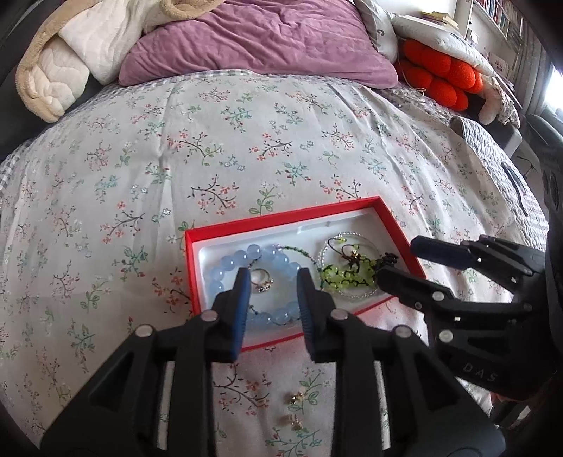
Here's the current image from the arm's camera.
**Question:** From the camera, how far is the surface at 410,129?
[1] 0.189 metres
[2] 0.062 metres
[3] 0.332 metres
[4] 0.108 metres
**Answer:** 3

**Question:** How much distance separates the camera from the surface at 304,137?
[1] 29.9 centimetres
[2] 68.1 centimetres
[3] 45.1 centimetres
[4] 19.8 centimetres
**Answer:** 1

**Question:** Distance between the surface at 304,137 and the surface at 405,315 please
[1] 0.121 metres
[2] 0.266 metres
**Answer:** 2

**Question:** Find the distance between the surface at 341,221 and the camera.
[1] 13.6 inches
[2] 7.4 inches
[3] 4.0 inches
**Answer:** 2

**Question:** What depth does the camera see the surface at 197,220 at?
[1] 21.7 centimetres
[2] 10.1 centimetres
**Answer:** 1

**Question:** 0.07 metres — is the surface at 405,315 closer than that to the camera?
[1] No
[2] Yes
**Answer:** 1

